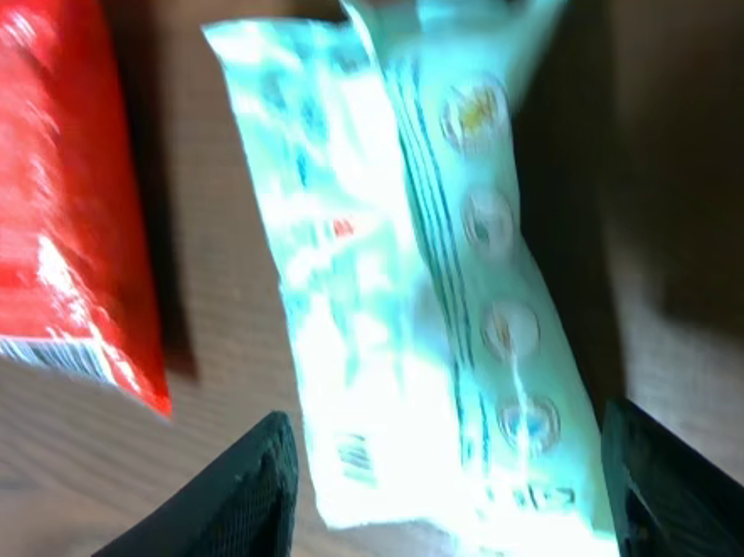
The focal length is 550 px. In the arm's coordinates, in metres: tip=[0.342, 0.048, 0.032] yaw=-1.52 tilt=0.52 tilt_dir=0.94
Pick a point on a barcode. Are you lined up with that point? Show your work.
Barcode: pixel (73, 355)
Where the gripper would land: (462, 423)
Offset right in the picture ≈ -0.127 m
Offset up in the picture ≈ -0.005 m, ignoring height (the point only appears above the landing spot because of the viewpoint)
Picture right, in the arm's axes = (cos(yaw), sin(yaw)) = (cos(-1.52), sin(-1.52)) = (0.051, -0.999)
Picture up, in the arm's axes = (-sin(yaw), cos(yaw)) = (0.999, 0.051)
Move = offset right × picture right + offset up × picture up = -0.127 × (0.051, -0.999) + (-0.005) × (0.999, 0.051) = (-0.011, 0.127) m
Goal = tip + move = (0.342, 0.048) + (-0.011, 0.127) = (0.331, 0.175) m
Distance to move = √((-0.011)² + 0.127²) = 0.127 m
Lined up (within 0.02 m)? 0.127 ≥ 0.02, so no
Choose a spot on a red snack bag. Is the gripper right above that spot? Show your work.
Red snack bag: pixel (27, 278)
Where the gripper would land: (462, 423)
Offset right in the picture ≈ -0.133 m
Offset up in the picture ≈ 0.020 m
Picture right, in the arm's axes = (cos(yaw), sin(yaw)) = (cos(-1.52), sin(-1.52)) = (0.051, -0.999)
Picture up, in the arm's axes = (-sin(yaw), cos(yaw)) = (0.999, 0.051)
Move = offset right × picture right + offset up × picture up = -0.133 × (0.051, -0.999) + 0.020 × (0.999, 0.051) = (0.013, 0.134) m
Goal = tip + move = (0.342, 0.048) + (0.013, 0.134) = (0.355, 0.182) m
Distance to move = √(0.013² + 0.134²) = 0.135 m
Lined up (within 0.02 m)? 0.135 ≥ 0.02, so no
